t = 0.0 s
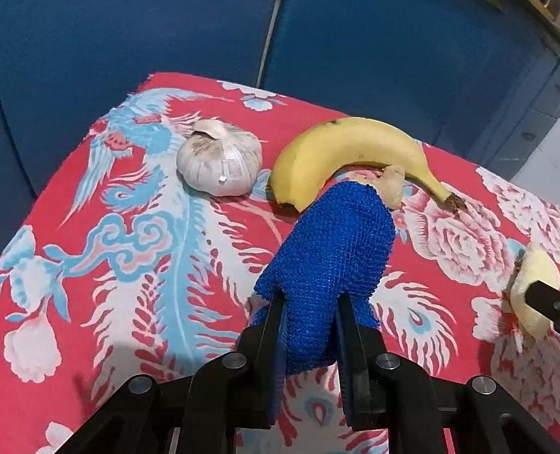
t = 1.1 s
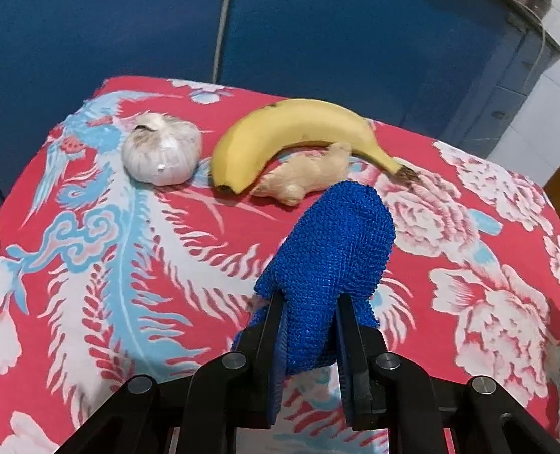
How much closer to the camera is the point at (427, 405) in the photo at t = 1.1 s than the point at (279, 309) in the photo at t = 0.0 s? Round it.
5 centimetres.
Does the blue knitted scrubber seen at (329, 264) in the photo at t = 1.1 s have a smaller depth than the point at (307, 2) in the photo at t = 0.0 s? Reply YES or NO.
YES.
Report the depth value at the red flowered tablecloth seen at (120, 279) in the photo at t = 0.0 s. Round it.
Approx. 15 centimetres.
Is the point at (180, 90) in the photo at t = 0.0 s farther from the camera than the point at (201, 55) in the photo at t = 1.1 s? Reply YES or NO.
NO.
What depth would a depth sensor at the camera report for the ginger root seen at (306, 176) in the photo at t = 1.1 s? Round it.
Approx. 20 centimetres.
